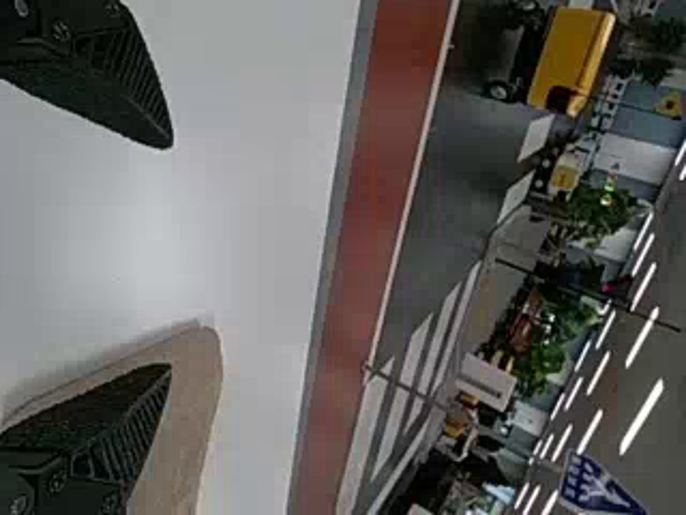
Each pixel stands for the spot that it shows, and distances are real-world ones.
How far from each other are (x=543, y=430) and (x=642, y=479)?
9350 millimetres

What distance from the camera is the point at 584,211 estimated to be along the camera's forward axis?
329.33 inches

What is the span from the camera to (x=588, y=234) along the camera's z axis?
27.025 feet

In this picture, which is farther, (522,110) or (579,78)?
(522,110)

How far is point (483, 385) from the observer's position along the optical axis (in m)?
7.562

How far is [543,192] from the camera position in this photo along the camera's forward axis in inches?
332.18

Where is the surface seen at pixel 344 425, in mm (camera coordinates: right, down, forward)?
(10, 1416, 3906)

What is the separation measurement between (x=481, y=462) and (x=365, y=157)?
984.3 centimetres

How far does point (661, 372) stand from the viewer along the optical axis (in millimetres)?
6228

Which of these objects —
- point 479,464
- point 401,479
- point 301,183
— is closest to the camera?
point 301,183

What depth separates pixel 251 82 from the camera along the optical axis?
38.1cm

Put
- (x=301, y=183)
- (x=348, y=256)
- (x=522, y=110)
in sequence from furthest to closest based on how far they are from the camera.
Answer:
(x=522, y=110)
(x=348, y=256)
(x=301, y=183)

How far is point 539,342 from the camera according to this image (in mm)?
11611

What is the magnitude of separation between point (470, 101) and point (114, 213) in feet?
12.075

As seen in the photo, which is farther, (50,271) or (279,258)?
(279,258)

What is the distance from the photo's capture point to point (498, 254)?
24.226ft

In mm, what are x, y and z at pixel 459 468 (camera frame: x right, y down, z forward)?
(2453, 4434, 9673)

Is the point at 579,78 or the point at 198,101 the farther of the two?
the point at 579,78

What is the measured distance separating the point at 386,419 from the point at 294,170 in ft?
16.532

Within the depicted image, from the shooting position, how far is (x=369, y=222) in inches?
109.72

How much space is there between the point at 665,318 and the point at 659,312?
1.998ft

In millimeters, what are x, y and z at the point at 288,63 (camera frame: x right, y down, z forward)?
(-48, -171, 409)

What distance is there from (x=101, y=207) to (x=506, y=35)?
4226 mm
